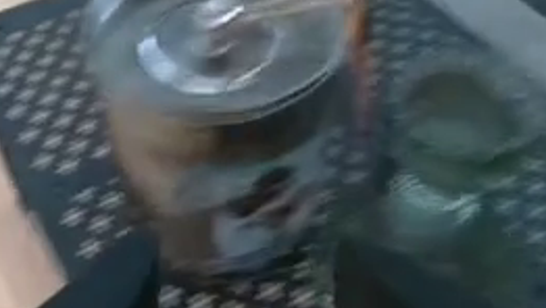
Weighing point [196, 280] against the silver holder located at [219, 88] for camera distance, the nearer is the silver holder located at [219, 88].
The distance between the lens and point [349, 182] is 27 cm.
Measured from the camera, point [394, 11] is 34 cm away.
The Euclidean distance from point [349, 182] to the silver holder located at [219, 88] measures 10 cm.
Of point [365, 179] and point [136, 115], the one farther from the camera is point [365, 179].
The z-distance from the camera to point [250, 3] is 20 cm.
